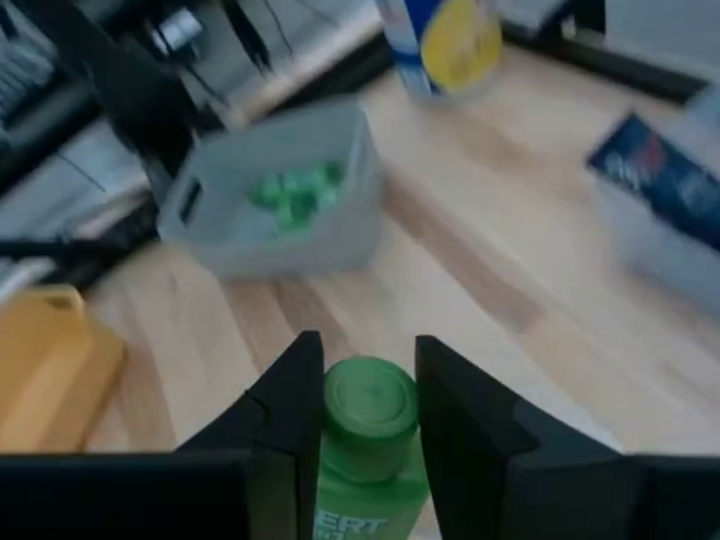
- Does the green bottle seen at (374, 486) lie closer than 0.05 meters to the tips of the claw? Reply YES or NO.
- YES.
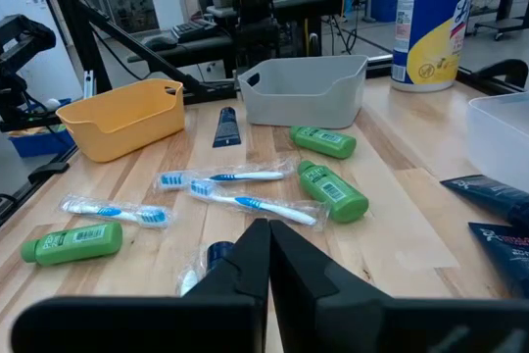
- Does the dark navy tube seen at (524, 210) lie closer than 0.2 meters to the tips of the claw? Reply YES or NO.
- NO.
